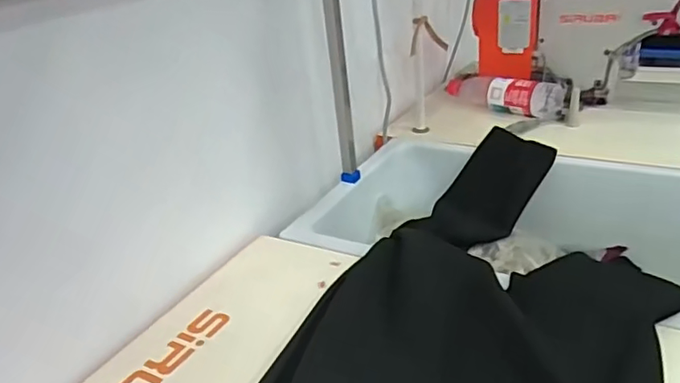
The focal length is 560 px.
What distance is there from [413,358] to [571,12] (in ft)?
2.581

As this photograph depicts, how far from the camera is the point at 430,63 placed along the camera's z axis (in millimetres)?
1257

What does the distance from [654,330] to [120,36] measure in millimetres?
572

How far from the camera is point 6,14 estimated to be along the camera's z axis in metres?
0.440

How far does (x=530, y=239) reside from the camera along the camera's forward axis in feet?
2.792

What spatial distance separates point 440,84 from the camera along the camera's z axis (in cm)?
128.3

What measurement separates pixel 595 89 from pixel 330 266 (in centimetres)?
66.8

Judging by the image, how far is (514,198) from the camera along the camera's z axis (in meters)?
0.836

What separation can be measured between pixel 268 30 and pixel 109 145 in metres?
0.275

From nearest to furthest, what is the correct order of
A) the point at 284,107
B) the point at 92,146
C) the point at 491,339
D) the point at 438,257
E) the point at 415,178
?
1. the point at 491,339
2. the point at 92,146
3. the point at 438,257
4. the point at 284,107
5. the point at 415,178

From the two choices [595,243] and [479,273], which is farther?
[595,243]

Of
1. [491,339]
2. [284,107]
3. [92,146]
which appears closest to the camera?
[491,339]

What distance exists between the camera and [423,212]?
36.46 inches

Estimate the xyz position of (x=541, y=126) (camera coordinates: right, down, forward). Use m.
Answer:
(0.347, -0.111, 0.970)

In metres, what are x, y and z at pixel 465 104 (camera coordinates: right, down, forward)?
(0.245, -0.170, 1.096)

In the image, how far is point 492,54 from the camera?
107.1cm

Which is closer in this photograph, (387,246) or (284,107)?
(387,246)

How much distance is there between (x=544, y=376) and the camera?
1.466ft

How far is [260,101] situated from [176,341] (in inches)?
13.01

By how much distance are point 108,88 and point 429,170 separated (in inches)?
21.06

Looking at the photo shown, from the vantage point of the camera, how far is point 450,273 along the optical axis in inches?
23.76

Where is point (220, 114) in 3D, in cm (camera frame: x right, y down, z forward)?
(-14.9, -9.6, 70.5)

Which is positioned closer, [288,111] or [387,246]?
[387,246]
